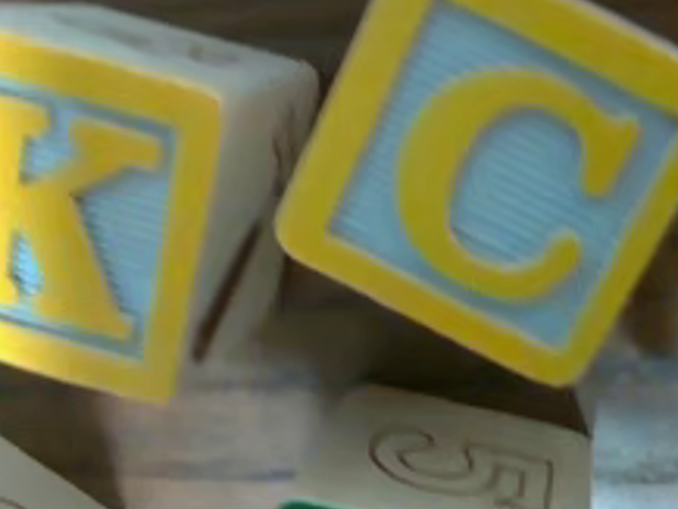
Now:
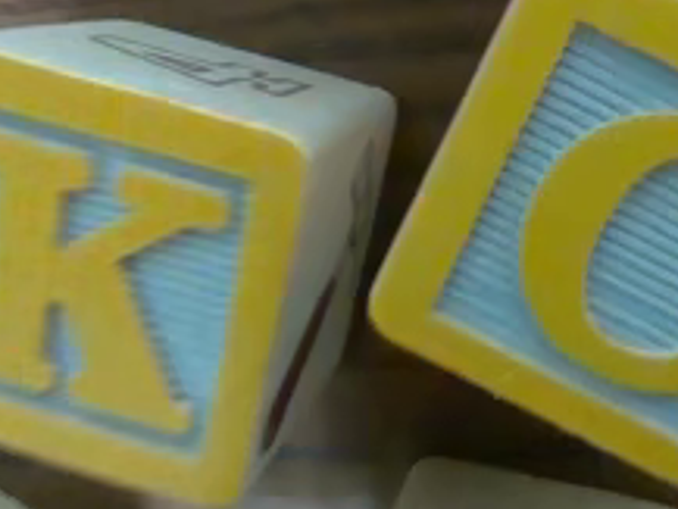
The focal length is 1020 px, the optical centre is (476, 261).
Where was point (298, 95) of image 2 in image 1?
[226, 63]
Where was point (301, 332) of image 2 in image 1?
[228, 261]
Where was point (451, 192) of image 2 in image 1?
[338, 135]
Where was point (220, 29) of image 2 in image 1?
[169, 13]
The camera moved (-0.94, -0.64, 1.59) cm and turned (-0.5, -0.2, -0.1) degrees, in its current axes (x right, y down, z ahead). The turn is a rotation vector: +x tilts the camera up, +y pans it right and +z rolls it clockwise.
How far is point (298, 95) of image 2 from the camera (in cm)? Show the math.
Same point in image 1: (226, 63)
Lens distortion: small
Without the rotation = (226, 63) rotated by (0.5, 0.2, 0.1) degrees = (230, 53)
Disparity in x = 230 - 298 = -68 px
Pixels from centre = 230 - 476 = -246 px
Depth = (focal length * move right - pixels from centre * move ahead) / disparity = (1020 * (-0.94) - (-246) * 1.59) / (-68) = (-958.8 - (-391.14)) / (-68) = -567.66 / (-68) = 8.3 cm
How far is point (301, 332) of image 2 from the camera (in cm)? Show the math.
Same point in image 1: (228, 261)
Lens distortion: small
Without the rotation = (228, 261) rotated by (0.5, 0.2, 0.1) degrees = (232, 252)
Disparity in y = 252 - 332 = -80 px
Pixels from centre = 252 - 261 = -9 px
Depth = (focal length * move down - pixels from centre * move ahead) / disparity = (1020 * (-0.64) - (-9) * 1.59) / (-80) = (-652.8 - (-14.31)) / (-80) = -638.49 / (-80) = 8.0 cm
